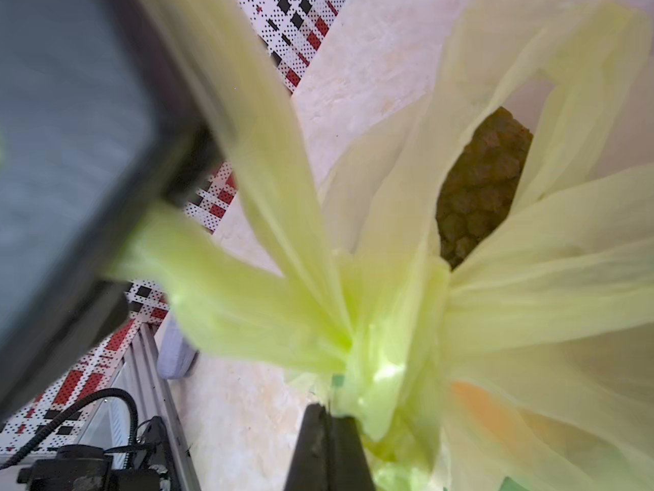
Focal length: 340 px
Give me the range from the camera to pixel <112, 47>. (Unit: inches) 1.3 inches.
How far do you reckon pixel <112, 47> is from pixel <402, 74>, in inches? 17.4 inches.
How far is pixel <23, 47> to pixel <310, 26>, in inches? 28.5 inches.
